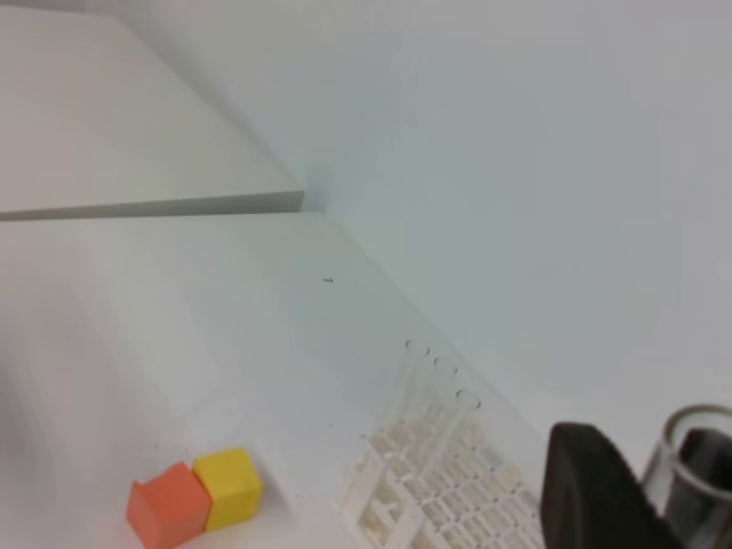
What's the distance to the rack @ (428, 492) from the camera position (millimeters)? Estimated at 457 mm.
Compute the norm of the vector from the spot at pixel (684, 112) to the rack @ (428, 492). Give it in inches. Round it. Around 13 in.
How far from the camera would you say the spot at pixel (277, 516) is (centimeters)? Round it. Approximately 47 cm.
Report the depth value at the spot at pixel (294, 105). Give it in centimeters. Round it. The depth is 89 cm.
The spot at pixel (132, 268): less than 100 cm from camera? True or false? True
